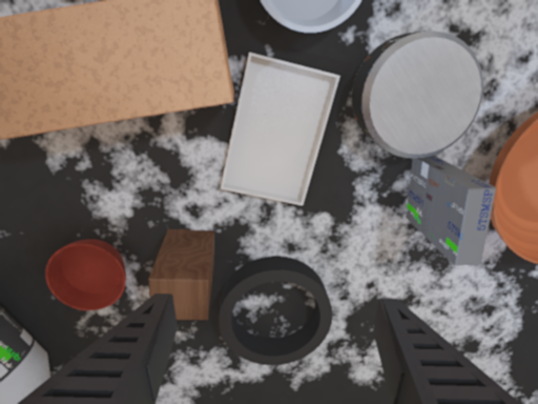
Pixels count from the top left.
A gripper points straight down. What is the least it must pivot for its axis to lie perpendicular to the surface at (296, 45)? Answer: 0°
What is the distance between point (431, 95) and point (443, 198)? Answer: 3 inches
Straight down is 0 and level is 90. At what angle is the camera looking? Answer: 21°
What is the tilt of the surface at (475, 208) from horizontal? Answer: 0°
